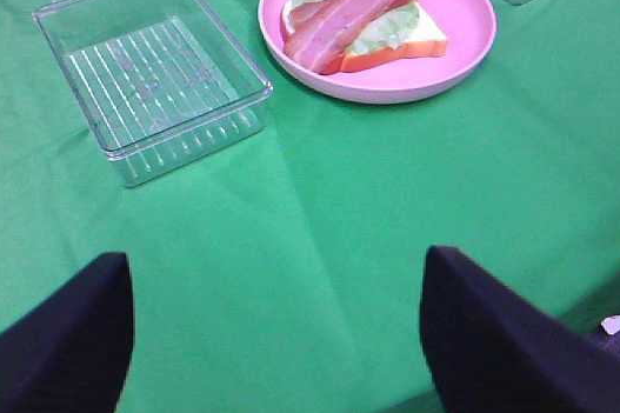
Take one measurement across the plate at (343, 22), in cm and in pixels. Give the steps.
Physical size ~ 20.8 cm
Endpoints: (259, 22), (495, 22)
Size in the image = 495 - 259 = 236 px
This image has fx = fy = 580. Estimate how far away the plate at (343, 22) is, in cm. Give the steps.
Depth = focal length * physical size / size in the image = 580 * 20.8 / 236 = 51.1 cm
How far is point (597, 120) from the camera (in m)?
0.48
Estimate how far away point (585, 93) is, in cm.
49.7
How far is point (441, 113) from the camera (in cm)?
48.3
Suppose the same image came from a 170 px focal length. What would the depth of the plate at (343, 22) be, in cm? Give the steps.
Depth = focal length * physical size / size in the image = 170 * 20.8 / 236 = 15.0 cm
